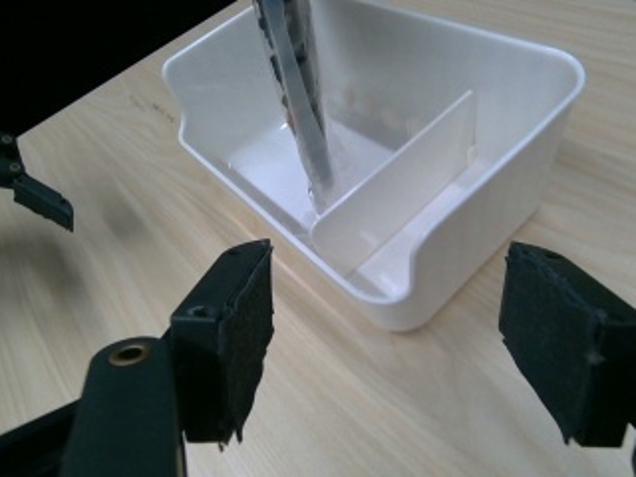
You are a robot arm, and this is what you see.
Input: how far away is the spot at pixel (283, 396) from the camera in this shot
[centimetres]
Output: About 23.1 centimetres.
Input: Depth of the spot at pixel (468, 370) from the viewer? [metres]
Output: About 0.210 metres.
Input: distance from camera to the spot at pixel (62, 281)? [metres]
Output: About 0.336 metres.
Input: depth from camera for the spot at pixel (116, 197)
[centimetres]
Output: About 37.9 centimetres.
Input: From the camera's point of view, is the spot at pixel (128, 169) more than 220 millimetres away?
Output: Yep.
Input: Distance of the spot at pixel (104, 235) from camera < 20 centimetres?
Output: Nope.
